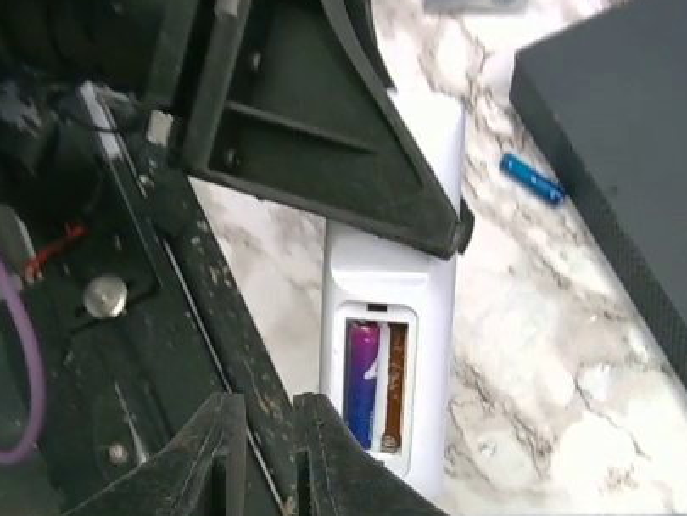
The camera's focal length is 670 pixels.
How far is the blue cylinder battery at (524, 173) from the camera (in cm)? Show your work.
Actual span ≈ 4.5 cm
Edges: (500, 158), (564, 200)
Span in pixels = sqrt((564 - 500)^2 + (200 - 158)^2) = 77 px
Depth = focal length * actual span / span in pixels = 670 * 4.5 / 77 = 39.2 cm
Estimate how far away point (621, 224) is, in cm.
33.9
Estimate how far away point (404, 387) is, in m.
0.223
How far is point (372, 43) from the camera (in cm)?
23.4
